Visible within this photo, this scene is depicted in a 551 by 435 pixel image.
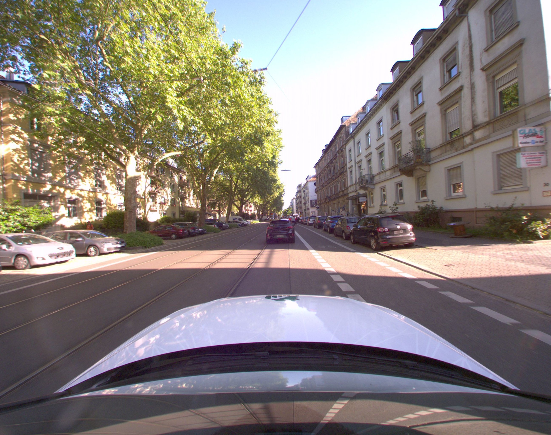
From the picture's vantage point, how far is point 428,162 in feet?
46.3

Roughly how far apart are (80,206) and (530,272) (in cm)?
3234

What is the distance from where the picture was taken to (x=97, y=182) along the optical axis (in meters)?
24.7

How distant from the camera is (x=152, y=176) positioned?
3431 cm

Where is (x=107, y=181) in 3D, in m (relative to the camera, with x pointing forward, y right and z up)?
(25.80, -21.54, 4.31)

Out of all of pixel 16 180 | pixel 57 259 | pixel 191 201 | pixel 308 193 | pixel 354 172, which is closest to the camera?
pixel 57 259

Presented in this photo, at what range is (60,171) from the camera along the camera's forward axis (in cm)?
1977

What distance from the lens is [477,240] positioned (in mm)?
8974

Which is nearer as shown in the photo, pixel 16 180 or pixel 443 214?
pixel 443 214

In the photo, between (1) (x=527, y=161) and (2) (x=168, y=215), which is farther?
(2) (x=168, y=215)

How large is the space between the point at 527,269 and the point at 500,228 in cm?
517

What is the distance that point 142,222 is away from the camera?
2692 centimetres

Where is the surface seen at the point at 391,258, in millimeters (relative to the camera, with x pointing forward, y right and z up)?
(7585, 4112, -1533)

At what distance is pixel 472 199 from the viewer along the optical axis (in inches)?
448

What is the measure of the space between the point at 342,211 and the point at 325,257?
2871 cm

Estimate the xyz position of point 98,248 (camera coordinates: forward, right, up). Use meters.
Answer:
(11.25, -9.84, -1.74)

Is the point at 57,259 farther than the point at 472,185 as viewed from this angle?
No

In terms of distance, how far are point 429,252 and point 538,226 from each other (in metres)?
4.21

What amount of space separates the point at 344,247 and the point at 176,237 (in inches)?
641

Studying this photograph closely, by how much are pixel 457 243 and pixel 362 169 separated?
18974mm

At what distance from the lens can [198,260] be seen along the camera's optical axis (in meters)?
7.95

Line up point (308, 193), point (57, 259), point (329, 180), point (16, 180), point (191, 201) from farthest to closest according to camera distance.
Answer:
point (308, 193)
point (191, 201)
point (329, 180)
point (16, 180)
point (57, 259)

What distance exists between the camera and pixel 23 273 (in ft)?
25.6
